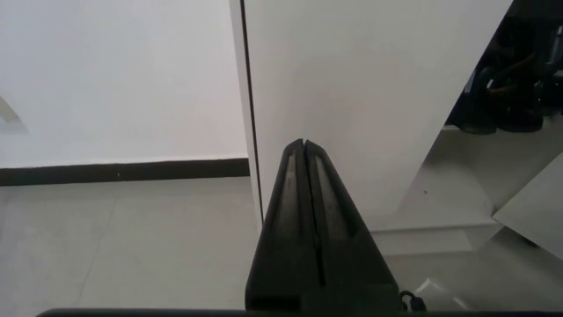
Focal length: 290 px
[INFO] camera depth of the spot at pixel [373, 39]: 23.5 centimeters
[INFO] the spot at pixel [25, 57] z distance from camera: 46.7 centimeters
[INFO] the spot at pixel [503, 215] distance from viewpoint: 49.9 centimeters
